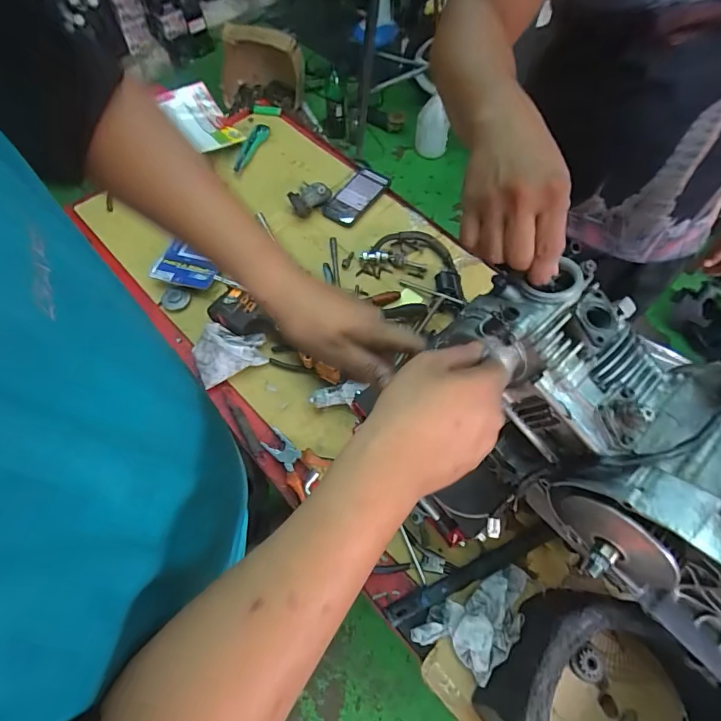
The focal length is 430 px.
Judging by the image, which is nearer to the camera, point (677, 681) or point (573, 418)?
point (573, 418)

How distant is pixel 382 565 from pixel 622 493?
0.384m

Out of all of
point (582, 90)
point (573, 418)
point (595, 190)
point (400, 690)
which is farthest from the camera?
point (400, 690)

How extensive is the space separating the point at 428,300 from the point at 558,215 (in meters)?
0.502

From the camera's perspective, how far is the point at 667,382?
0.403 meters

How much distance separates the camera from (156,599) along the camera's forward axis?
10.20 inches

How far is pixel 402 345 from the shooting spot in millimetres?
364

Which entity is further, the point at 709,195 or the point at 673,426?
the point at 709,195

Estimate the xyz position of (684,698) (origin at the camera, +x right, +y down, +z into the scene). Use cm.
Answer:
(42.7, 44.6, 57.1)

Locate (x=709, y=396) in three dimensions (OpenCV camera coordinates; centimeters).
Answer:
(31.2, 3.2, 38.7)

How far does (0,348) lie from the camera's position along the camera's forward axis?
189 millimetres

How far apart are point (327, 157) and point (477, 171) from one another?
2.575 ft

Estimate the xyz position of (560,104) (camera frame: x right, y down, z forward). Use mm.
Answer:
(264, -338, 571)

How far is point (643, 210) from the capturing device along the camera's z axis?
637 millimetres

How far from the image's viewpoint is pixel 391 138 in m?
2.272

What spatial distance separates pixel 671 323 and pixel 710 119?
4.642 feet

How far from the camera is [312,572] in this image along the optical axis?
24.4cm

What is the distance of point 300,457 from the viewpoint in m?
0.695

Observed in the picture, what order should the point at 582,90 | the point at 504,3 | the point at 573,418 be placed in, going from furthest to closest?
1. the point at 582,90
2. the point at 504,3
3. the point at 573,418

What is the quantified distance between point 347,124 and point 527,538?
2.188 m

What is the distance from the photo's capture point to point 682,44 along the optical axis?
483 millimetres

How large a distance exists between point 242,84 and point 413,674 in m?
2.735

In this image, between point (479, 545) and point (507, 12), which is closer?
point (507, 12)
